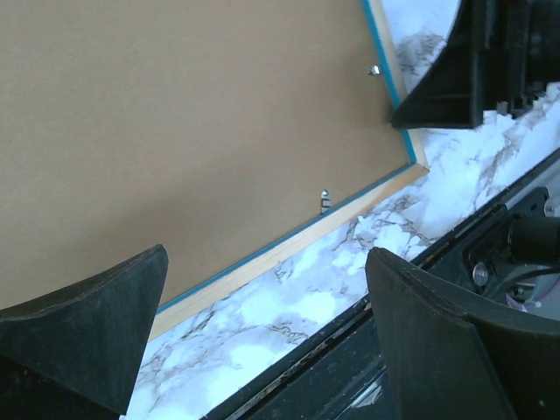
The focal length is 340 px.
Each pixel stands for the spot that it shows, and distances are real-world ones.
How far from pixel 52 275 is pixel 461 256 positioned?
1.359ft

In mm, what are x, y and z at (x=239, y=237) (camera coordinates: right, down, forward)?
(-34, 19, 273)

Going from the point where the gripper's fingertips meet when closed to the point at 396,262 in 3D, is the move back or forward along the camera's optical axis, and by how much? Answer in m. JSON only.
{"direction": "back", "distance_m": 0.028}

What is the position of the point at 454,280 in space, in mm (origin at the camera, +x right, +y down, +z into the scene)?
(207, 79, 409)

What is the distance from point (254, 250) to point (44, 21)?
204mm

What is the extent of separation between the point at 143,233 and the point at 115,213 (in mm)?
22

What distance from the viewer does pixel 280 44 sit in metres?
0.28

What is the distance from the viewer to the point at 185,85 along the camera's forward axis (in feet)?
0.80

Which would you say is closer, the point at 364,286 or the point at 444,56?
the point at 444,56

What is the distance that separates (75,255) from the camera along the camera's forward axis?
22.2 centimetres

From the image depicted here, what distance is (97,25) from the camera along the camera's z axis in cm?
21.9

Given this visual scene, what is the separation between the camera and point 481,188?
1.407 ft

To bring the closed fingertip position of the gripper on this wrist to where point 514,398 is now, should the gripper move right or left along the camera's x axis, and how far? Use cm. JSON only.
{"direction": "right", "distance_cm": 4.8}

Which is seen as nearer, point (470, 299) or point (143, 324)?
point (470, 299)

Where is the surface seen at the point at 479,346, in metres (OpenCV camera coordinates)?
(0.038, 0.026, 0.066)

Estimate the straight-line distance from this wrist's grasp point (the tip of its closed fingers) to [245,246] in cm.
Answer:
12.8

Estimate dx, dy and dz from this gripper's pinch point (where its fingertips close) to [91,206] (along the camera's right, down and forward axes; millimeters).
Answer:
(-118, -24, 72)

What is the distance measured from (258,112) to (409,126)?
0.452ft

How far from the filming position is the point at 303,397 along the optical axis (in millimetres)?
312

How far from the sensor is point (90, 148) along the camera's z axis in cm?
21.7

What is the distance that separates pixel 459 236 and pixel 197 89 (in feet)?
1.12

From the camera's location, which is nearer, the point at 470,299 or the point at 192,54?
the point at 470,299

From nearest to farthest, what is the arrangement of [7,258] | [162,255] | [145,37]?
[162,255] < [7,258] < [145,37]

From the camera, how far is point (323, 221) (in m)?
0.30

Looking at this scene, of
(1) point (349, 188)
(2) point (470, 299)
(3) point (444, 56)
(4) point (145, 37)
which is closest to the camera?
(2) point (470, 299)

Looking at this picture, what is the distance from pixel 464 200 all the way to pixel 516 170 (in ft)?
0.40

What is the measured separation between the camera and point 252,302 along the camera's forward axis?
284 mm
